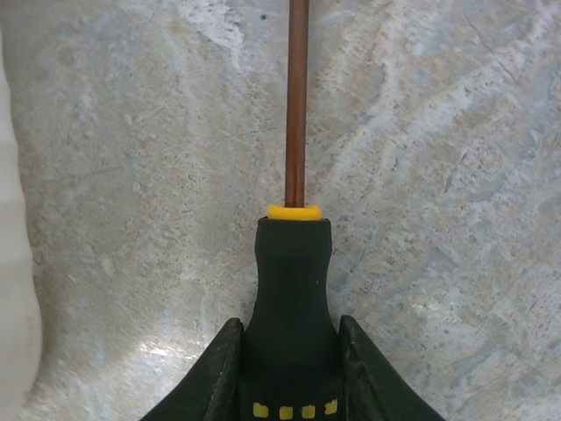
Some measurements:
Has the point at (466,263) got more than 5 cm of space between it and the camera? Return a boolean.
true
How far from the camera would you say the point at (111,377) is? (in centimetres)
around 10.4 cm
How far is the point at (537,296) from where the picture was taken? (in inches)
around 3.6 in
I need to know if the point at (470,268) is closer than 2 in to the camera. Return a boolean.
false
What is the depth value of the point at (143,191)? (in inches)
around 3.9 in
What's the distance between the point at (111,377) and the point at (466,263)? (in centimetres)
around 10.9 cm
